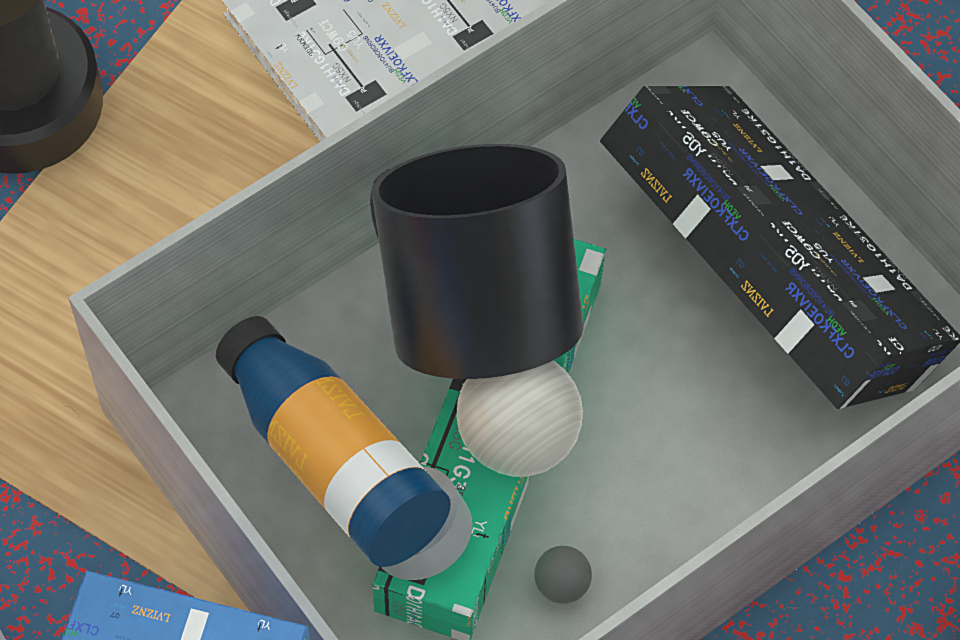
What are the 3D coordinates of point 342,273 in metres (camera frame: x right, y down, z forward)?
(-0.068, -0.023, 1.164)

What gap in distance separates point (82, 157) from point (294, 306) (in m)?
0.14

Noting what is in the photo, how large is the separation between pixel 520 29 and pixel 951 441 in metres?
0.28

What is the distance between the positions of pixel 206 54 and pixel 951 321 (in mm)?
405

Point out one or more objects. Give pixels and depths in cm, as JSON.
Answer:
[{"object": "ball", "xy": [520, 419], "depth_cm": 103.1}, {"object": "mug", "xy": [480, 263], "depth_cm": 100.8}]

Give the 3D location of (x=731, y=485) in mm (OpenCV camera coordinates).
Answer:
(119, 79, 1117)

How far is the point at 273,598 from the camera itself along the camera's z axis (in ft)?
3.30

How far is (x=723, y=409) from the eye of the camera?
3.722ft

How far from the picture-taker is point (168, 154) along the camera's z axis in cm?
119.6

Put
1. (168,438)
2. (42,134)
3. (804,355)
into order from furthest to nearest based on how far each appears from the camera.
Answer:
(42,134)
(804,355)
(168,438)

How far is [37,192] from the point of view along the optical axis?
1185mm

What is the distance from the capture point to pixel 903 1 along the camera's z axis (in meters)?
1.25

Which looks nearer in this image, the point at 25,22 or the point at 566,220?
the point at 566,220

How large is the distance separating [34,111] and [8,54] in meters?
0.05

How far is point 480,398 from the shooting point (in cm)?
103.8

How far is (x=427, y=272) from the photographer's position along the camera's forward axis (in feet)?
3.33

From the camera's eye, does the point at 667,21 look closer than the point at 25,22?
No

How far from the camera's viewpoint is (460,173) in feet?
3.54
